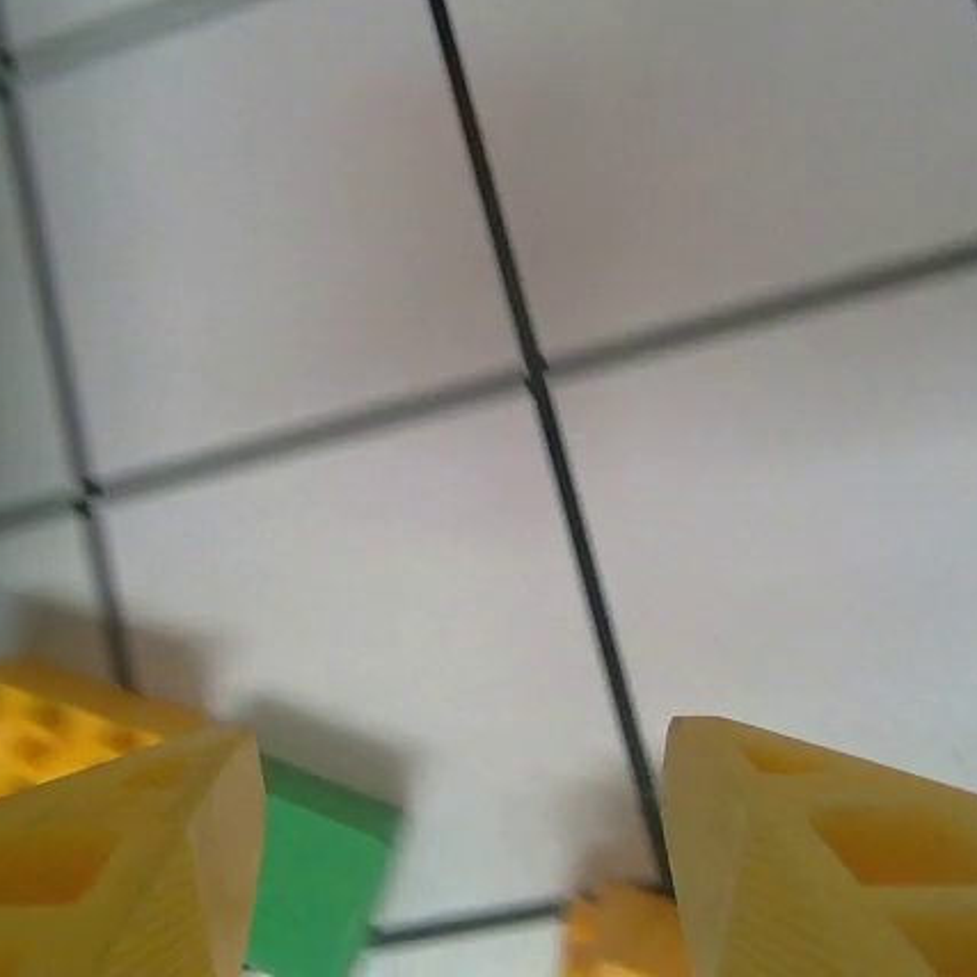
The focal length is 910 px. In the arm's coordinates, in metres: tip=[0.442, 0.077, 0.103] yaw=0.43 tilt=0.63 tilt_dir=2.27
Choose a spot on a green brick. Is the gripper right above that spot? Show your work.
Green brick: pixel (321, 863)
Spot straight below the gripper: (538, 676)
Error right in the picture ≈ -0.040 m
Error up in the picture ≈ -0.032 m
Picture right, in the arm's axes = (cos(yaw), sin(yaw)) = (cos(0.43), sin(0.43)) = (0.909, 0.417)
Picture up, in the arm's axes = (-sin(yaw), cos(yaw)) = (-0.417, 0.909)
Move = error right × picture right + error up × picture up = -0.040 × (0.909, 0.417) + (-0.032) × (-0.417, 0.909) = (-0.023, -0.046) m
New position = tip + move = (0.442, 0.077) + (-0.023, -0.046) = (0.419, 0.031) m
Length of the move = √((-0.023)² + (-0.046)²) = 0.051 m
Lined up (within 0.02 m)? 0.051 ≥ 0.02, so no
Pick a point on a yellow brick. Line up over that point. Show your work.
Yellow brick: pixel (5, 726)
Spot straight below the gripper: (538, 676)
Error right in the picture ≈ -0.100 m
Error up in the picture ≈ -0.008 m
Picture right, in the arm's axes = (cos(yaw), sin(yaw)) = (cos(0.43), sin(0.43)) = (0.909, 0.417)
Picture up, in the arm's axes = (-sin(yaw), cos(yaw)) = (-0.417, 0.909)
Move = error right × picture right + error up × picture up = -0.100 × (0.909, 0.417) + (-0.008) × (-0.417, 0.909) = (-0.088, -0.049) m
New position = tip + move = (0.442, 0.077) + (-0.088, -0.049) = (0.354, 0.028) m
Length of the move = √((-0.088)² + (-0.049)²) = 0.101 m
Lined up to begin with (within 0.02 m)? 0.101 ≥ 0.02, so no
